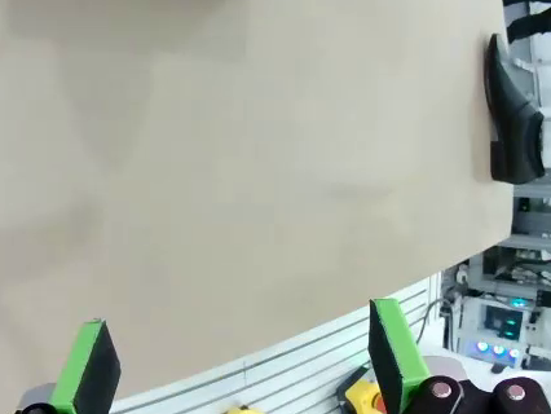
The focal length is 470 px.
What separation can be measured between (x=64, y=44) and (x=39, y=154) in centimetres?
8.4

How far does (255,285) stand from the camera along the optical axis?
0.456 m

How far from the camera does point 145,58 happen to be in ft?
1.168

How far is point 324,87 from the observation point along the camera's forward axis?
495 millimetres

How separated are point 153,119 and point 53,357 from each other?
0.208 m

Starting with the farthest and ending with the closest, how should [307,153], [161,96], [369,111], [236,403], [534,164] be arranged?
[534,164] → [236,403] → [369,111] → [307,153] → [161,96]

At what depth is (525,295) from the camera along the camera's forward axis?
2.563 m

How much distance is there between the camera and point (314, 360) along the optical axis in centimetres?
73.8

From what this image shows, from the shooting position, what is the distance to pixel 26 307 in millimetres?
309

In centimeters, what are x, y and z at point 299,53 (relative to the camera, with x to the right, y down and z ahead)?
(2.6, -15.8, 46.8)

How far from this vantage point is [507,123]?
75.8 centimetres

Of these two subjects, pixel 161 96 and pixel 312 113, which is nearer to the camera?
pixel 161 96

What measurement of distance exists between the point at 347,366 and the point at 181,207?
0.531m

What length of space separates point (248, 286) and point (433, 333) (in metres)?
0.675

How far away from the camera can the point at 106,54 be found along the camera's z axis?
0.334 metres

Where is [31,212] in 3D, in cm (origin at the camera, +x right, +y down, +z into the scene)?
(-17.5, 0.5, 30.8)

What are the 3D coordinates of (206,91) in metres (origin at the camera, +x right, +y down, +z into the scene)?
(-0.060, -0.101, 0.398)

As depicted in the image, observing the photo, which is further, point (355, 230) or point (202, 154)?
point (355, 230)

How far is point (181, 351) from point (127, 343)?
0.185ft

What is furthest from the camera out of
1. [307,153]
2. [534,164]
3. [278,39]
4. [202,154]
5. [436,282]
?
[436,282]

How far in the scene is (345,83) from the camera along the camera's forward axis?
0.519m

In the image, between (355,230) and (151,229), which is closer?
(151,229)

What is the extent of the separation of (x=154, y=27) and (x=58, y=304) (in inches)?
9.23
